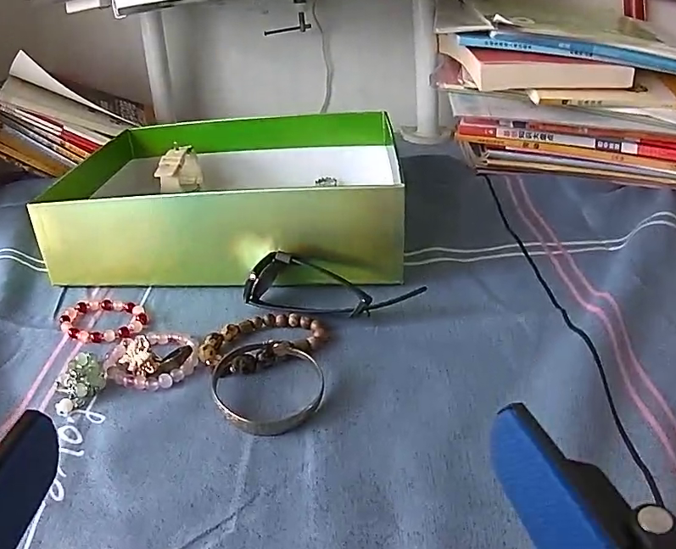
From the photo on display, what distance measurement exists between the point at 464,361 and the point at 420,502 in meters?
0.10

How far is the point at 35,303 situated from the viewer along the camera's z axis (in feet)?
1.18

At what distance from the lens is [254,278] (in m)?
0.33

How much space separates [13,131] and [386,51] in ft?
1.68

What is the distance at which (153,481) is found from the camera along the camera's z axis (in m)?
0.22

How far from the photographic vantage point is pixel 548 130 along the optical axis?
492 mm

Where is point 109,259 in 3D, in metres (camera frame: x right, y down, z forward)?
(-0.168, -0.011, 0.361)

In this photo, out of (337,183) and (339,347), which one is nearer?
(339,347)

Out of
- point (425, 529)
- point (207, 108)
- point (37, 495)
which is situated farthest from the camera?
point (207, 108)

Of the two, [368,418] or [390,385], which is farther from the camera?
[390,385]

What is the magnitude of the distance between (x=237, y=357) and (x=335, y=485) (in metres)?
0.10

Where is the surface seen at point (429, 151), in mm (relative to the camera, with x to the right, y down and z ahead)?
(109, -143, 595)

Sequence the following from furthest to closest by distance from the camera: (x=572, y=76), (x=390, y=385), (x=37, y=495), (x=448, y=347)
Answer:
(x=572, y=76), (x=448, y=347), (x=390, y=385), (x=37, y=495)

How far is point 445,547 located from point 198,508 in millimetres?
109

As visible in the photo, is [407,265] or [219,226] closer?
[219,226]

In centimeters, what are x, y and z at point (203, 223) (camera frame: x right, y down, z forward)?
(-9.0, -3.4, 34.2)

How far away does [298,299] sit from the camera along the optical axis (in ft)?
1.16

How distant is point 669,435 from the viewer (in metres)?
0.23

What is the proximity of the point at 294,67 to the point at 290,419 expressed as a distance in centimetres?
56.5

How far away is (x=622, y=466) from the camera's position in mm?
216

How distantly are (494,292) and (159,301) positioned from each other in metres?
0.24

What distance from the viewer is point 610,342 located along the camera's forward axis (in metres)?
0.29

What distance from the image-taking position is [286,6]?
638 millimetres
